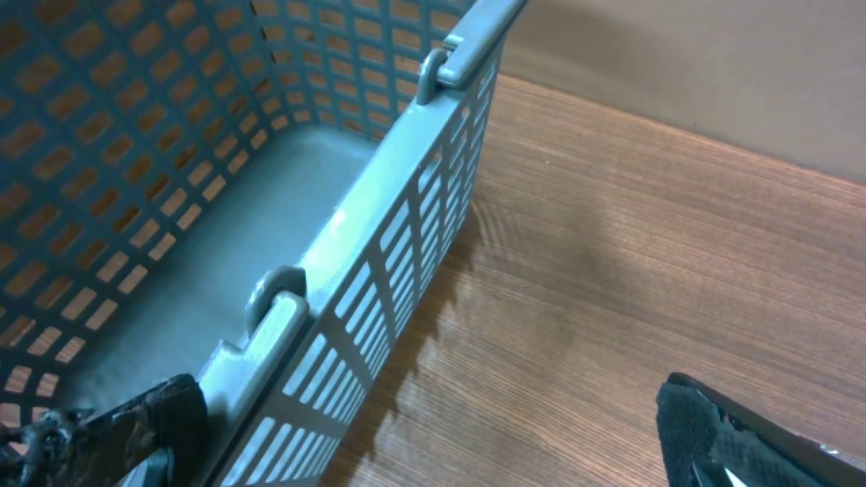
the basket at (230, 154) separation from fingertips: 416 mm
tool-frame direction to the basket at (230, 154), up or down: down
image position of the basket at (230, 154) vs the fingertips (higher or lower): higher
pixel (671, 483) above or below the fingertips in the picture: below
